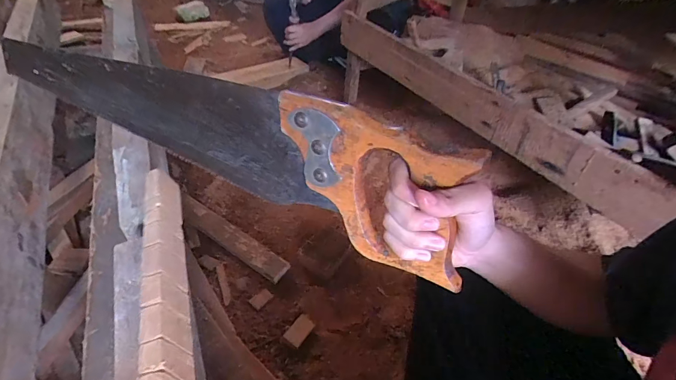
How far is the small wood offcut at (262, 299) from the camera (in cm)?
79.2
